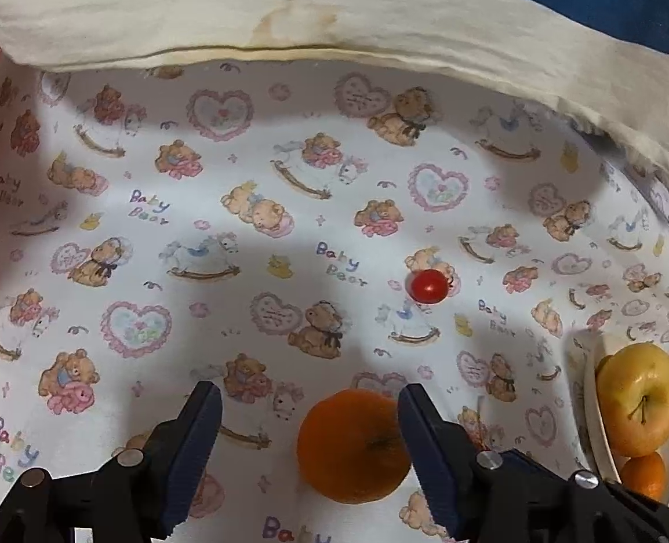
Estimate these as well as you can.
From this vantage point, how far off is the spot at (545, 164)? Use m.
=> It's 0.179 m away.
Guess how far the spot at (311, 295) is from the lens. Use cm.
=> Around 20.6 cm.
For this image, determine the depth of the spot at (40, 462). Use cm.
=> I'd say 9.4 cm.
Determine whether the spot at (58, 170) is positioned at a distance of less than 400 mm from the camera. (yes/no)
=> yes
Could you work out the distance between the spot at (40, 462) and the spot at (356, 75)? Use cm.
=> Looks like 23.1 cm.
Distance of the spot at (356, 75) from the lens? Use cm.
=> About 15.9 cm from the camera.
